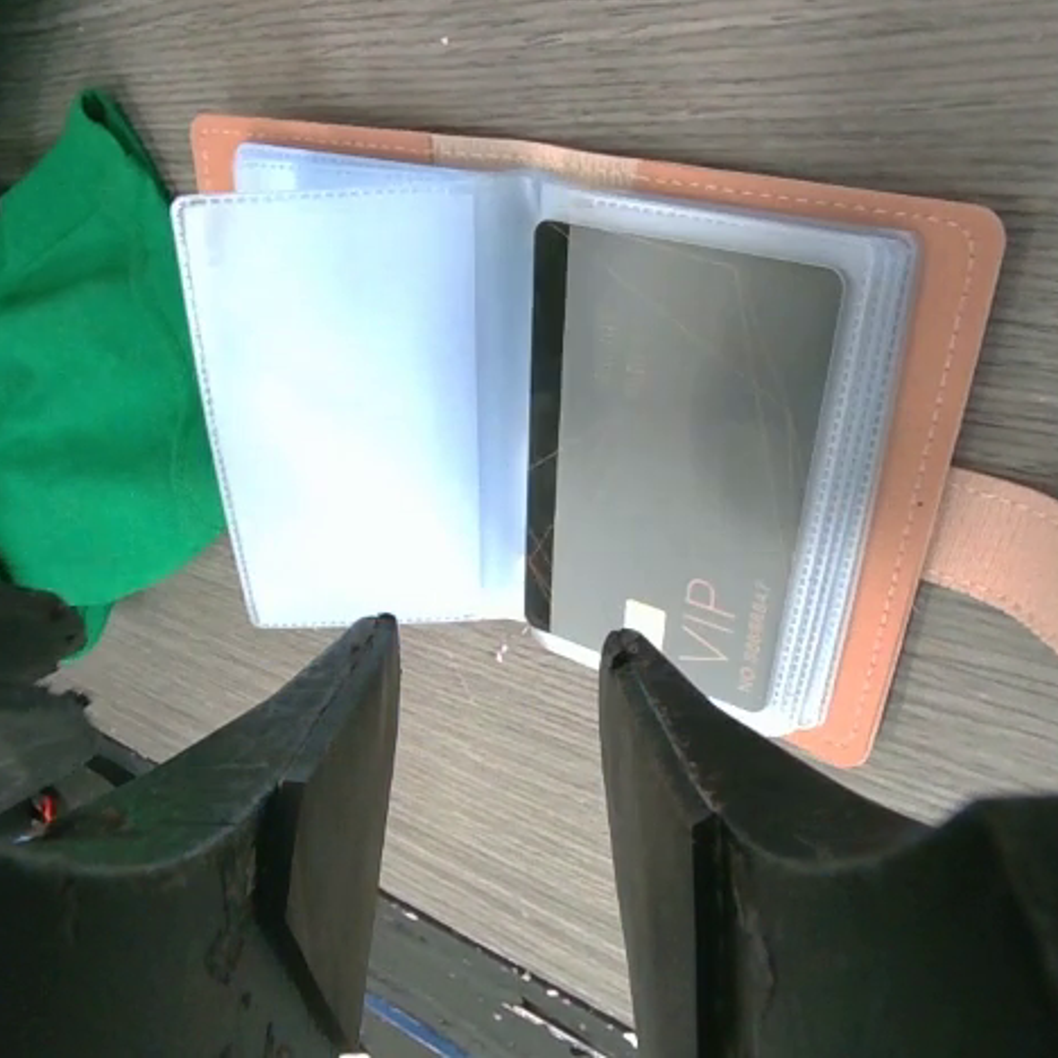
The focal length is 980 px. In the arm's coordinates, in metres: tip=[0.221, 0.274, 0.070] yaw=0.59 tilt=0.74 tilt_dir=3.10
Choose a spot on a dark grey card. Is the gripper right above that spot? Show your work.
Dark grey card: at (686, 448)
Where the gripper would land: (651, 530)
Error right in the image ≈ 0.005 m
Error up in the image ≈ 0.017 m
Image right, in the arm's axes = (cos(yaw), sin(yaw)) = (cos(0.59), sin(0.59)) = (0.831, 0.556)
Image up, in the arm's axes = (-sin(yaw), cos(yaw)) = (-0.556, 0.831)
Move = error right · image right + error up · image up = 0.005 · (0.831, 0.556) + 0.017 · (-0.556, 0.831) = (-0.005, 0.017) m
New position = tip + move = (0.221, 0.274) + (-0.005, 0.017) = (0.216, 0.291) m
Length of the move = √((-0.005)² + 0.017²) = 0.018 m
Lined up (within 0.02 m)? 0.018 < 0.02, so yes
